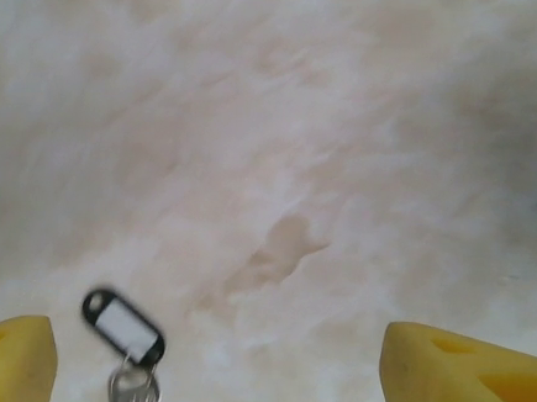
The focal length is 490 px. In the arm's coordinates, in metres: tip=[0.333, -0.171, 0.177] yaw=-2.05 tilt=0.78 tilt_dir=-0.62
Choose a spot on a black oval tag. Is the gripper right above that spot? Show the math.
Black oval tag: pixel (125, 324)
Going straight down, the gripper lands at: (173, 330)
Gap right in the image ~ -0.025 m
Gap up in the image ~ 0.003 m
Image right, in the arm's axes = (cos(yaw), sin(yaw)) = (cos(-2.05), sin(-2.05)) = (-0.461, -0.887)
Image up, in the arm's axes = (-sin(yaw), cos(yaw)) = (0.887, -0.461)
Move = gap right * image right + gap up * image up = -0.025 * (-0.461, -0.887) + 0.003 * (0.887, -0.461) = (0.014, 0.021) m
Target = tip + move = (0.333, -0.171) + (0.014, 0.021) = (0.347, -0.150) m
Length of the move = sqrt(0.014**2 + 0.021**2) = 0.025 m
Lined up (within 0.02 m)? 0.025 >= 0.02, so no
